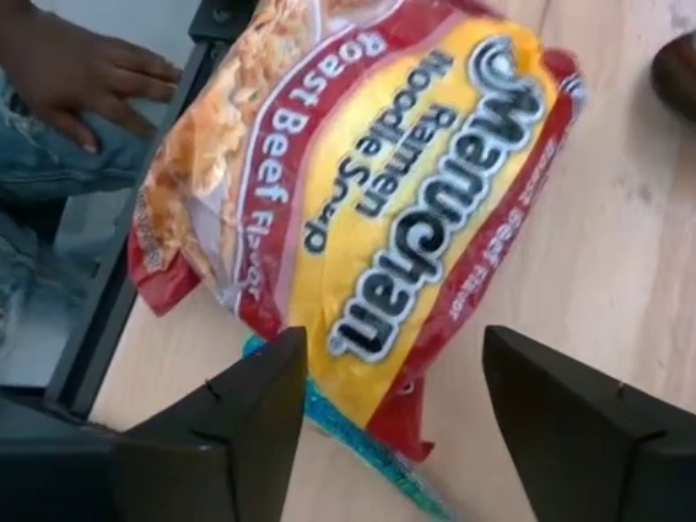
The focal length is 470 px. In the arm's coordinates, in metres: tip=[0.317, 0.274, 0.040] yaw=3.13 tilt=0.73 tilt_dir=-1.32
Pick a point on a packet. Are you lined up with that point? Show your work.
Packet: pixel (348, 173)
Spot straight below the gripper: (394, 343)
Offset right in the picture ≈ -0.009 m
Offset up in the picture ≈ 0.042 m
Picture right, in the arm's axes = (cos(yaw), sin(yaw)) = (cos(3.13), sin(3.13)) = (-1.000, 0.012)
Picture up, in the arm's axes = (-sin(yaw), cos(yaw)) = (-0.012, -1.000)
Move = offset right × picture right + offset up × picture up = -0.009 × (-1.000, 0.012) + 0.042 × (-0.012, -1.000) = (0.008, -0.042) m
New position = tip + move = (0.317, 0.274) + (0.008, -0.042) = (0.325, 0.232) m
Distance to move = √(0.008² + (-0.042)²) = 0.043 m
Lined up (within 0.02 m)? 0.043 ≥ 0.02, so no
